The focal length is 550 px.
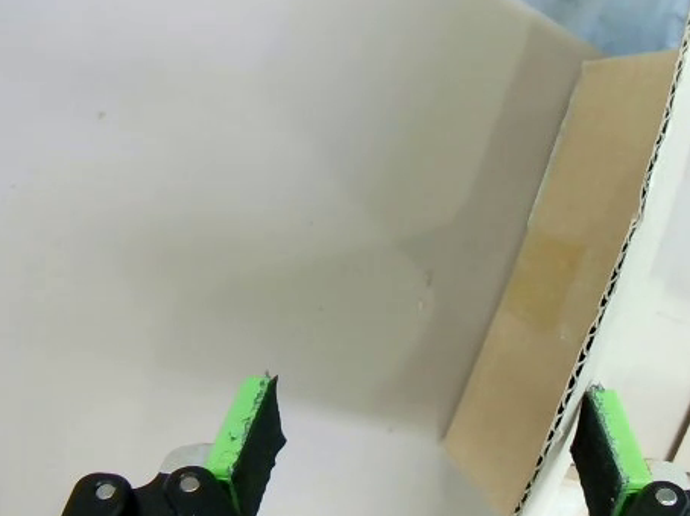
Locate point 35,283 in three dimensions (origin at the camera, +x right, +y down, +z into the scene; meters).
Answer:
(-0.156, 0.012, 0.249)

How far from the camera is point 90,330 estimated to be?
0.854 ft

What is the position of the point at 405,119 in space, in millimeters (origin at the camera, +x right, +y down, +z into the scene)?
(31, -73, 283)

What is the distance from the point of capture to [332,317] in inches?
11.50

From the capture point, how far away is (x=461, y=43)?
283mm

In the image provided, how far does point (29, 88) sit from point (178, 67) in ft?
0.252

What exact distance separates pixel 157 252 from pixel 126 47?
0.335 feet

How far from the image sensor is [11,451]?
257mm

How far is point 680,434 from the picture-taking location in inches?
15.09

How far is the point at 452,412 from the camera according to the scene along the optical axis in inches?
12.70

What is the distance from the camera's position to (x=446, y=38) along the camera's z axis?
0.281 metres

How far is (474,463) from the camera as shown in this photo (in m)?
0.293

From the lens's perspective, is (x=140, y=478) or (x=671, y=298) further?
(x=671, y=298)

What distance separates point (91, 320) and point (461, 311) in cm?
20.2

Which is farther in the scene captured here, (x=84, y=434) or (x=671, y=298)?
(x=671, y=298)

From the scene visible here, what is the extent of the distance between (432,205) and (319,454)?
0.155 m

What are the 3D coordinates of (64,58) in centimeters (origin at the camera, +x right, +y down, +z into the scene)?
(-13.8, -9.7, 23.4)

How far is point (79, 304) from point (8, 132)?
0.306 ft

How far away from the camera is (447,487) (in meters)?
0.331

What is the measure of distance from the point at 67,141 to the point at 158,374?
0.414 feet

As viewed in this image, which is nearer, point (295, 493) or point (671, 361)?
point (295, 493)
